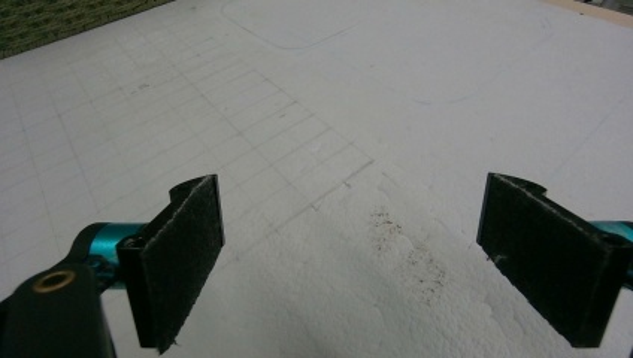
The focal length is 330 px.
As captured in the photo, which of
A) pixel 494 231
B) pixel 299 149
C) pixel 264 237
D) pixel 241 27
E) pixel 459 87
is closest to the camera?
pixel 494 231

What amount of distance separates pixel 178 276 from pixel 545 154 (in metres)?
0.205

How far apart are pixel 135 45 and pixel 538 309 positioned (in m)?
0.365

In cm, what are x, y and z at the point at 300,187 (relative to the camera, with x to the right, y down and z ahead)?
(-0.9, 0.5, 18.6)

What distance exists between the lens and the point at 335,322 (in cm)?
13.8

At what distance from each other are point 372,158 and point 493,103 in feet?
0.321

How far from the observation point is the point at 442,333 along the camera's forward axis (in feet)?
0.434

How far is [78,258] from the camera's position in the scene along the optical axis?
0.224ft

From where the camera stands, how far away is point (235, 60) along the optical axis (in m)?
0.280

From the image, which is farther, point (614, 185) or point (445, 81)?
point (445, 81)

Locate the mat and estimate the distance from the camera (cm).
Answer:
[51, 18], 31.9 cm

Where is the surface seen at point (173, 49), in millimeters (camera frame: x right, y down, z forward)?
(-132, -119, 299)

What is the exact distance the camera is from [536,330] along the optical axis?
13.0cm

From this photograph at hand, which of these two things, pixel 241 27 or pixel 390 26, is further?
pixel 241 27

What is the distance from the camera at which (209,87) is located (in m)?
0.257

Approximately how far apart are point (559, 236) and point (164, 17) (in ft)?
1.311

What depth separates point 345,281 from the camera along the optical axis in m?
0.149

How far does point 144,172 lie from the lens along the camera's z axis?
0.203 m
